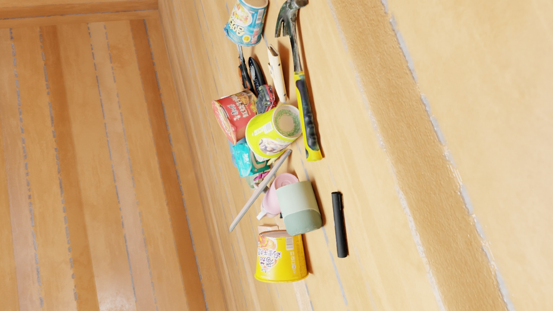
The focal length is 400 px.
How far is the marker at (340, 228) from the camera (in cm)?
77.3
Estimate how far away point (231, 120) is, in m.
1.06
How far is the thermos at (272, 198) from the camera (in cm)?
103.1
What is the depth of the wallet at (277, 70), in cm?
91.6
